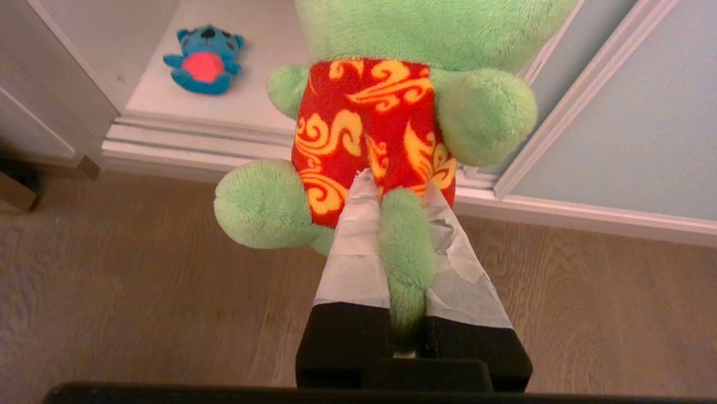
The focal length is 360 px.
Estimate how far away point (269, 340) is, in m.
0.669
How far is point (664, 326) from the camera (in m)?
0.725
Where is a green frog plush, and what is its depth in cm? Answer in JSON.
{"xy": [409, 101], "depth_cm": 13.0}
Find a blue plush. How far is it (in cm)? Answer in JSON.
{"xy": [205, 65], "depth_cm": 74.5}
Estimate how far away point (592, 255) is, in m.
0.782
